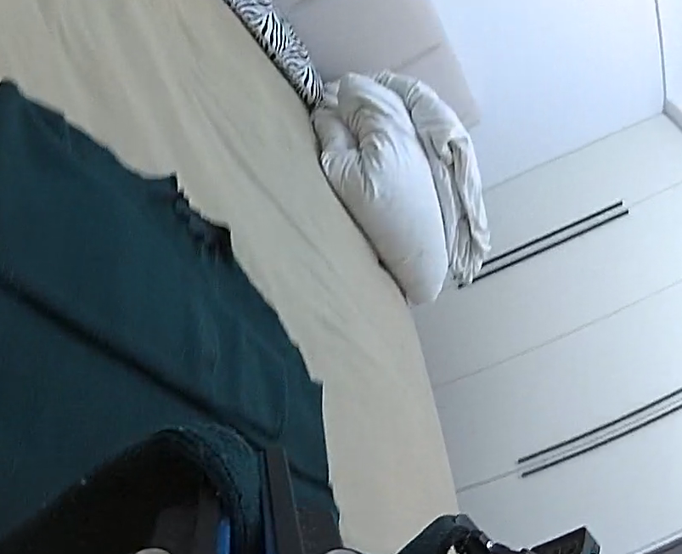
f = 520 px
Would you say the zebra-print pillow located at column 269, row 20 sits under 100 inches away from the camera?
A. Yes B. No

A

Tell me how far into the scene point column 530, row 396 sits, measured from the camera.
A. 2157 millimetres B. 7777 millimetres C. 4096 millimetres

A

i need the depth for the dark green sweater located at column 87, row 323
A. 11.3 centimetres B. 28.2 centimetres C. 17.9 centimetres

B

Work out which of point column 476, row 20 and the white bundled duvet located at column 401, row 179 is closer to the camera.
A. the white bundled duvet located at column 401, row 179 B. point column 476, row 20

A

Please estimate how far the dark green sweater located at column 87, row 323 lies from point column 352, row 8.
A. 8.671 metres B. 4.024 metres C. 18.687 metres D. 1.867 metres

D

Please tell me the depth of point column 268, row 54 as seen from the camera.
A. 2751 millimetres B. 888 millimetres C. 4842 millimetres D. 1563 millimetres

D

